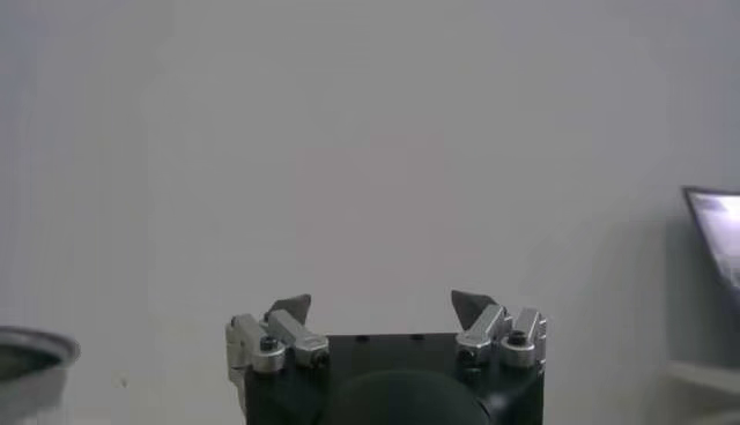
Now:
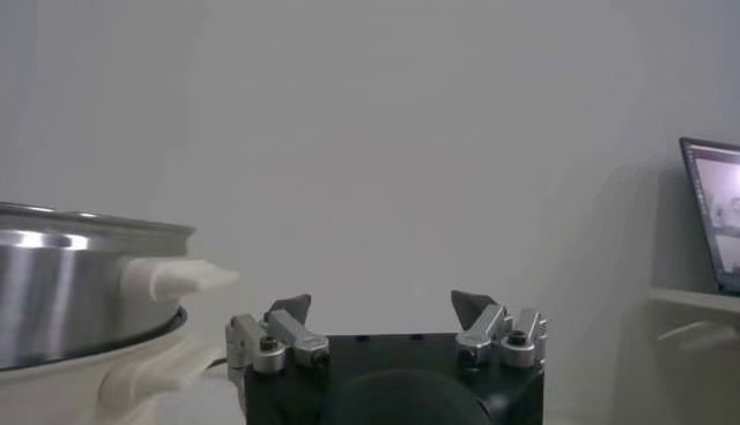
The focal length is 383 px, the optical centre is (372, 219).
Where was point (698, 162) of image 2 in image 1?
[706, 212]
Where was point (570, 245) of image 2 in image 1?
[572, 310]
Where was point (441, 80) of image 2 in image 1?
[418, 128]
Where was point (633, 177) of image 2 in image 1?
[635, 230]
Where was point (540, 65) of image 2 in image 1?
[526, 110]
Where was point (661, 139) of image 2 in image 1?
[663, 187]
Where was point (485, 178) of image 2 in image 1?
[471, 236]
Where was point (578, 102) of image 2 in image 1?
[570, 149]
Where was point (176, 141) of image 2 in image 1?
[112, 202]
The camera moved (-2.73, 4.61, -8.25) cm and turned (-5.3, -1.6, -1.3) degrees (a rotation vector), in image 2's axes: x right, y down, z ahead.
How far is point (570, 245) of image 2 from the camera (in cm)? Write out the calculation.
Same point in image 1: (572, 310)
Lens distortion: small
Without the rotation = (572, 310) rotated by (5.3, 1.6, 1.3) degrees = (580, 279)
Parallax in y = 279 - 245 = 34 px
Pixels from centre = 279 - 219 = 60 px
Depth = (focal length × move down - pixels from centre × move ahead) / parallax = (383 × 4.61 - 60 × (-8.25)) / 34 = (1765.63 - (-495)) / 34 = 2260.63 / 34 = 66.5 cm
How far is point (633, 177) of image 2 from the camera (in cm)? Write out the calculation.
Same point in image 1: (635, 230)
Lens distortion: small
Without the rotation = (635, 230) rotated by (5.3, 1.6, 1.3) degrees = (651, 201)
Parallax in y = 201 - 177 = 24 px
Pixels from centre = 201 - 219 = -18 px
Depth = (focal length × move down - pixels from centre × move ahead) / parallax = (383 × 4.61 - (-18) × (-8.25)) / 24 = (1765.63 - 148.5) / 24 = 1617.13 / 24 = 67.4 cm
